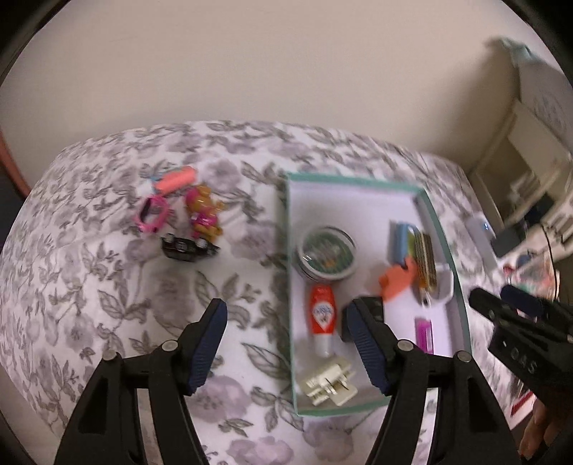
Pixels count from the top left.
distance the spot at column 392, row 151 and the spot at column 398, row 80
(a) 9.3 centimeters
(b) 29.1 centimeters
(c) 16.5 centimeters
(d) 5.3 centimeters
Answer:
(c)
distance the spot at column 322, row 238 and the spot at column 318, row 167
(a) 10.0 centimeters
(b) 16.4 centimeters
Answer:
(b)
distance the spot at column 163, row 172 and the spot at column 193, row 131
(a) 8.5 centimeters
(b) 13.4 centimeters
Answer:
(b)
What depth would a depth sensor at the camera report for the spot at column 163, row 172?
(a) 33.2 centimeters
(b) 21.4 centimeters
Answer:
(a)
i need the depth for the spot at column 324, row 370
(a) 8.2 centimeters
(b) 17.3 centimeters
Answer:
(b)
How far does the camera sit from the spot at column 318, row 167?
(a) 114.7 centimeters
(b) 19.4 centimeters
(c) 35.1 centimeters
(d) 63.5 centimeters
Answer:
(c)
Estimate depth: the spot at column 322, row 238.
(a) 52.8 centimeters
(b) 24.5 centimeters
(c) 11.4 centimeters
(d) 113.8 centimeters
Answer:
(b)
